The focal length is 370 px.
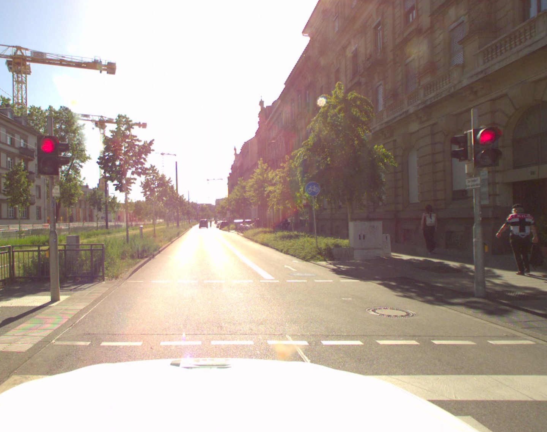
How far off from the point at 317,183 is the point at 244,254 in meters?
4.63

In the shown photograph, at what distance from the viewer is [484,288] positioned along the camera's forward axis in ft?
28.7

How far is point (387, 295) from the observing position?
26.9ft

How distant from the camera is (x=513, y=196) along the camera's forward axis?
49.3 feet

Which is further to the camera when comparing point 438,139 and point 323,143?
point 438,139

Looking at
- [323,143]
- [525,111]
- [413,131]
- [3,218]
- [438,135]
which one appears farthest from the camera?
[3,218]

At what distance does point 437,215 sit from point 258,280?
9039mm

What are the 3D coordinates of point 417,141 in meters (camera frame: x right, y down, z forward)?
(6.66, -3.57, 19.82)

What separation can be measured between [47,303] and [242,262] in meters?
8.33

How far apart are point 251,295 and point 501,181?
1138 cm

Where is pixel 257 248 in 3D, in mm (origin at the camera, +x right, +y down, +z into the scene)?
(-1096, 1857, 21358)

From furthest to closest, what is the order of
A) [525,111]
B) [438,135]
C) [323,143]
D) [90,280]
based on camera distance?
[438,135] → [323,143] → [525,111] → [90,280]

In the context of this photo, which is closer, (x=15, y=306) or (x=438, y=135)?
(x=15, y=306)

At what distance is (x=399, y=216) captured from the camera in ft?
70.3

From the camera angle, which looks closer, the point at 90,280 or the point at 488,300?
the point at 488,300

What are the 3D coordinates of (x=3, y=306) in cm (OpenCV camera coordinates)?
(-491, 163, 582)

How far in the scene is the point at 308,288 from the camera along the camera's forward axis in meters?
8.69

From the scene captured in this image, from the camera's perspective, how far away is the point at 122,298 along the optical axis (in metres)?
6.85

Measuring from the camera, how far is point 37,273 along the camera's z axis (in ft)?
29.2

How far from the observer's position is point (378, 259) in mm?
14583

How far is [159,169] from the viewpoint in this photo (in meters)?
25.8

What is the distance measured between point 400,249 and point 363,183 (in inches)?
158

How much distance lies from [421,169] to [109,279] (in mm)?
15584
